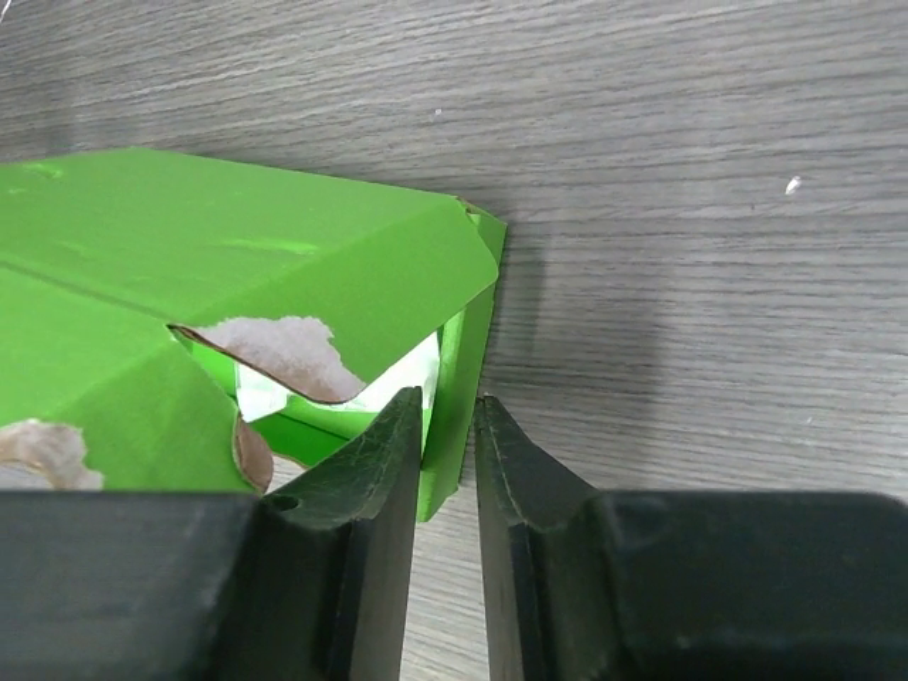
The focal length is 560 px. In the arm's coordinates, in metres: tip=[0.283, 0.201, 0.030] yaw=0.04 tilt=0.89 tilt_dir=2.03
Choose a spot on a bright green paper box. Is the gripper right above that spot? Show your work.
Bright green paper box: pixel (156, 268)
Going straight down, the gripper lands at: (445, 407)
Offset right in the picture: about -0.015 m
Offset up in the picture: about 0.034 m
Picture right, in the arm's axes = (cos(yaw), sin(yaw)) = (cos(0.04), sin(0.04)) = (0.999, 0.040)
Picture up, in the arm's axes = (-sin(yaw), cos(yaw)) = (-0.040, 0.999)
Move = offset right * picture right + offset up * picture up = -0.015 * (0.999, 0.040) + 0.034 * (-0.040, 0.999) = (-0.016, 0.033) m
New position = tip + move = (0.283, 0.201) + (-0.016, 0.033) = (0.267, 0.234) m
Length of the move = sqrt((-0.016)^2 + 0.033^2) = 0.037 m
Lined up (within 0.02 m)? 0.037 >= 0.02, so no
